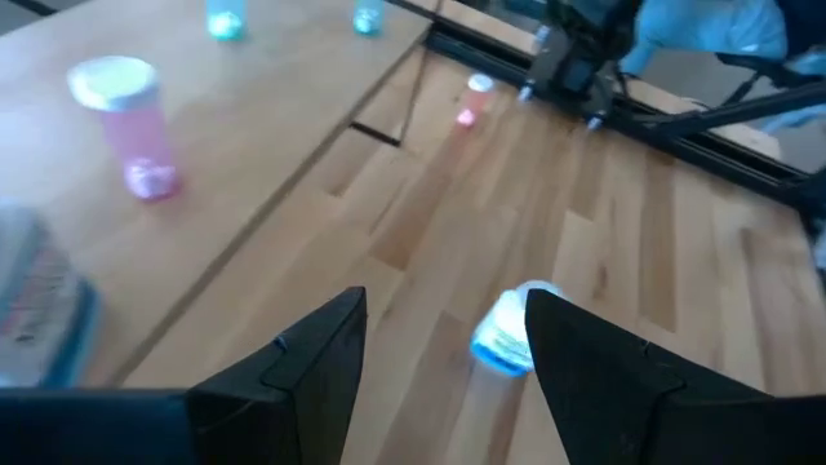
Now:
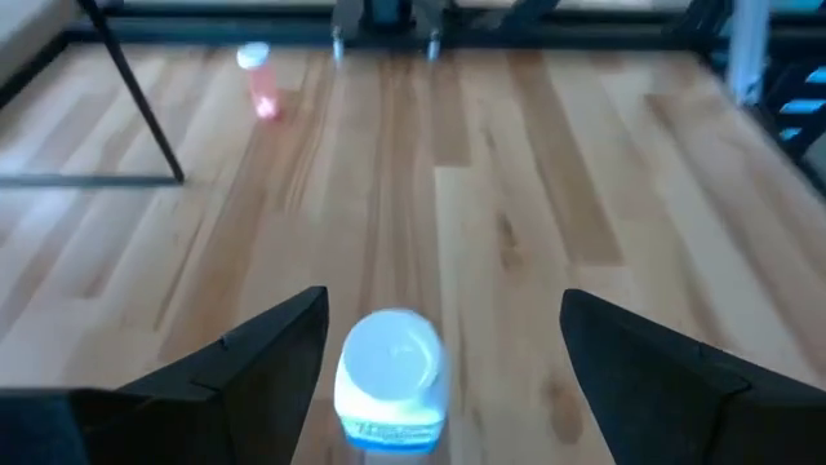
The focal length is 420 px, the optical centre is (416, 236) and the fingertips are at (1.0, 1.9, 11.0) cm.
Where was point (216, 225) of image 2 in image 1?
[415, 186]
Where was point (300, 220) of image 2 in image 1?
[469, 206]
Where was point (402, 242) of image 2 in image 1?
[531, 251]
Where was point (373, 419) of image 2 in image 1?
[507, 332]
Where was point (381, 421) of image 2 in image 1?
[510, 336]
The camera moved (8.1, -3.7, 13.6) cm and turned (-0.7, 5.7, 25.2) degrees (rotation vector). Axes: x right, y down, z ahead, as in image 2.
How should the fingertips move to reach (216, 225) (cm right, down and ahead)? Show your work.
Same point in image 1: (415, 186)
Lens distortion: small
Without the rotation = (415, 186) rotated by (0.7, -5.7, -25.2) degrees = (352, 195)
Parallax in x = 352 - 216 = 136 px
Pixels from centre = 352 - 416 = -64 px
Depth = (focal length * move right - pixels from centre * move ahead) / parallax = (420 * 8.1 - (-64) * 13.6) / 136 = (3402 - (-870.4)) / 136 = 4272.4 / 136 = 31.4 cm
Right of the camera = (x - centre x) * depth / focal length = (216 - 416) * 31.4 / 420 = -15.0 cm
Down from the camera = (y - centre y) * depth / focal length = (225 - 236) * 31.4 / 420 = -0.8 cm
Offset = (right, down, depth) - fingertips = (-15.0, -0.8, 31.4) - (1.0, 1.9, 11.0) = (-16.0, -2.7, 20.4) cm
Is that point where the fingertips would close? no
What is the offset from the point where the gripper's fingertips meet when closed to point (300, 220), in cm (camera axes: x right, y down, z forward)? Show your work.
Same point in image 1: (469, 206)
Lens distortion: small
Without the rotation = (469, 206) rotated by (0.7, -5.7, -25.2) degrees = (410, 191)
Parallax in x = 410 - 300 = 110 px
Pixels from centre = 410 - 416 = -6 px
Depth = (focal length * move right - pixels from centre * move ahead) / parallax = (420 * 8.1 - (-6) * 13.6) / 110 = (3402 - (-81.6)) / 110 = 3483.6 / 110 = 31.7 cm
Right of the camera = (x - centre x) * depth / focal length = (300 - 416) * 31.7 / 420 = -8.8 cm
Down from the camera = (y - centre y) * depth / focal length = (220 - 236) * 31.7 / 420 = -1.2 cm
Offset = (right, down, depth) - fingertips = (-8.8, -1.2, 31.7) - (1.0, 1.9, 11.0) = (-9.8, -3.1, 20.7) cm
Is that point where the fingertips would close? no
